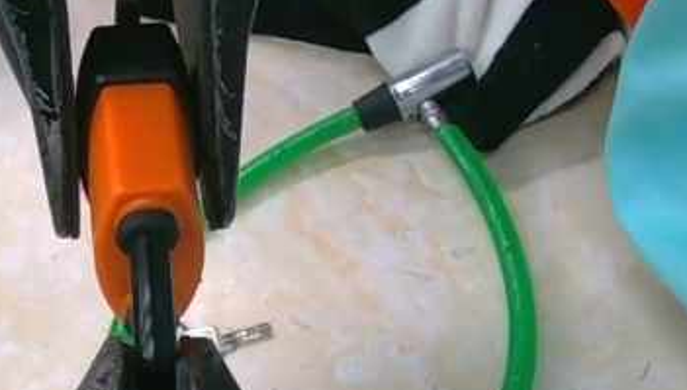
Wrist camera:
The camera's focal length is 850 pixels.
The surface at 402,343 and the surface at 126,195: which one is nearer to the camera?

Pretty sure it's the surface at 126,195.

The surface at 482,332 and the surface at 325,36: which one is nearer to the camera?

Pretty sure it's the surface at 482,332.

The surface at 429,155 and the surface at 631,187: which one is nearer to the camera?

Pretty sure it's the surface at 631,187.

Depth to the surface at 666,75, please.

I'd estimate 32.4 cm.

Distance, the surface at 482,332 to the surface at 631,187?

8.8 cm or so.

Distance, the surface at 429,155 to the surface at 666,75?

Just about 13.7 cm.

